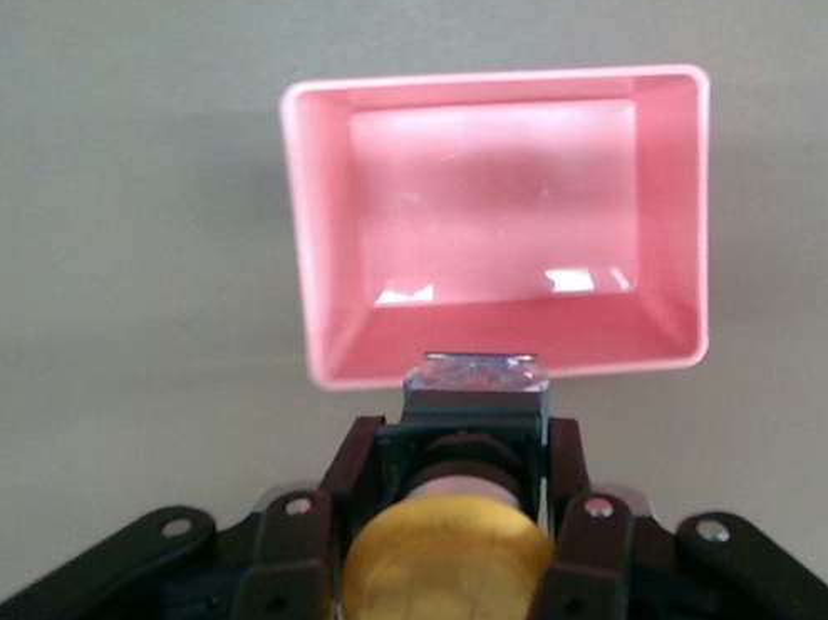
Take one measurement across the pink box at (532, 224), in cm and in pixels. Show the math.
Actual size ≈ 14.4 cm
Opposite edges: (298, 236), (706, 216)
Size in the image = √((706 − 298)² + (236 − 216)²) = 408 px
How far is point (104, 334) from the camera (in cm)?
29.4
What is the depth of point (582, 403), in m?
0.314
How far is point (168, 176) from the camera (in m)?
0.285
